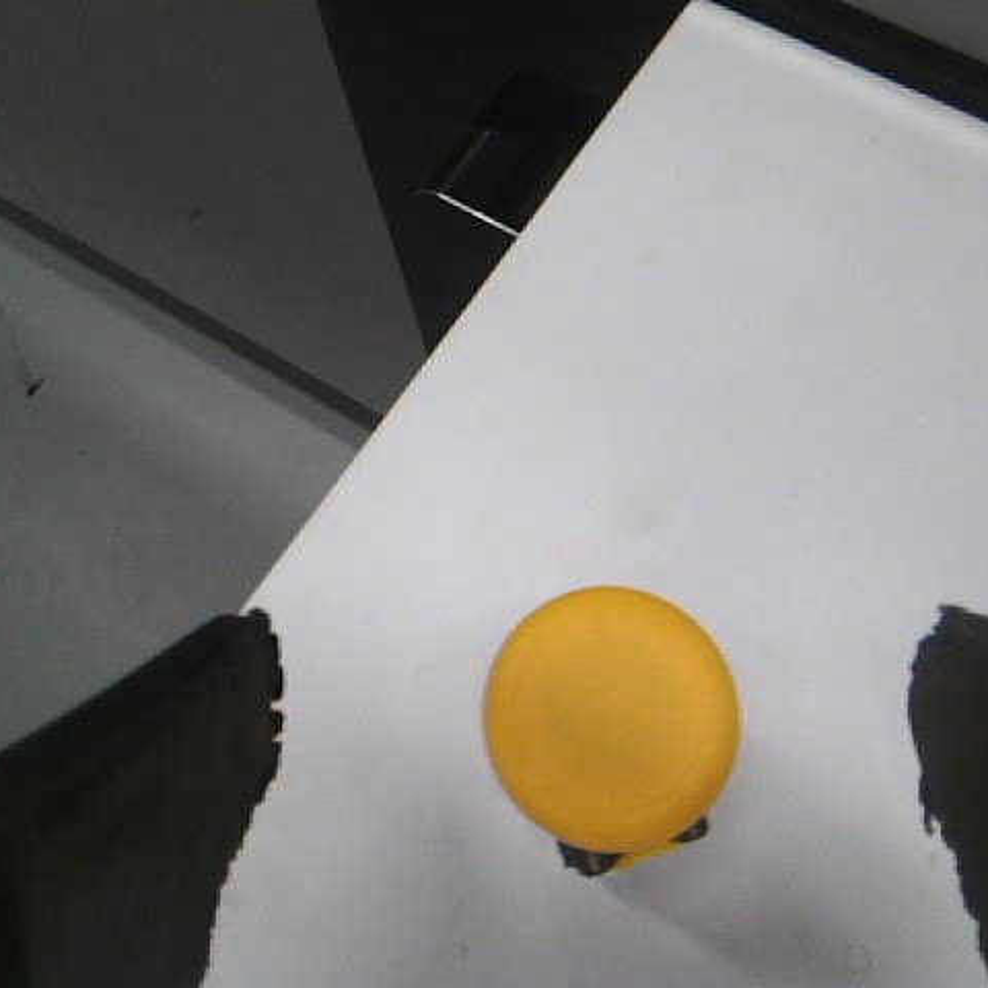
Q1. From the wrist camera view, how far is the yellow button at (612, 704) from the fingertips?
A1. ~0.035 m

